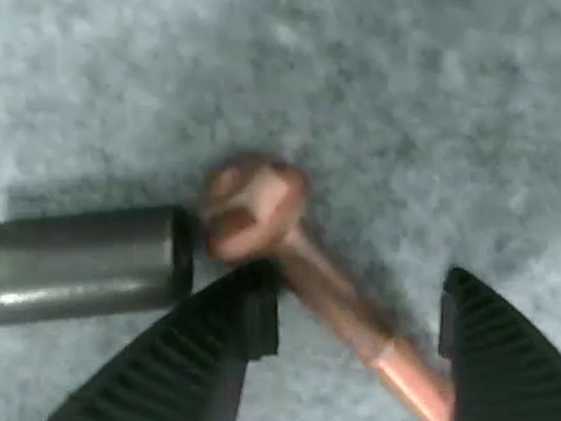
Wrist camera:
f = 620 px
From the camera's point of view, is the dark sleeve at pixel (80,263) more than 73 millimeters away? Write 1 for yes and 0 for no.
1
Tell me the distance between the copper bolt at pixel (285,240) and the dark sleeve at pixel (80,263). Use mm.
37 millimeters
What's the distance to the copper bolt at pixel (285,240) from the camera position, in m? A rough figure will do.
0.11 meters
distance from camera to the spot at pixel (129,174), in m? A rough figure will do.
0.11 meters
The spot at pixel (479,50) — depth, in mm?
99 millimeters
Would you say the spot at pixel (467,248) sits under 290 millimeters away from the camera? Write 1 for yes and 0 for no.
1
